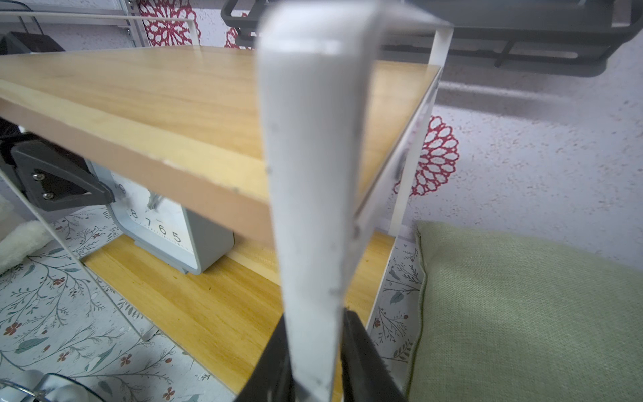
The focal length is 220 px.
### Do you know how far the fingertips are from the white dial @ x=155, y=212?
about 215 mm

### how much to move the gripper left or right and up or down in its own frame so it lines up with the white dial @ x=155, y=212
left by 168 mm, down by 27 mm

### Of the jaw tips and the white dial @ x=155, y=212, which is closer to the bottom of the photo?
the jaw tips

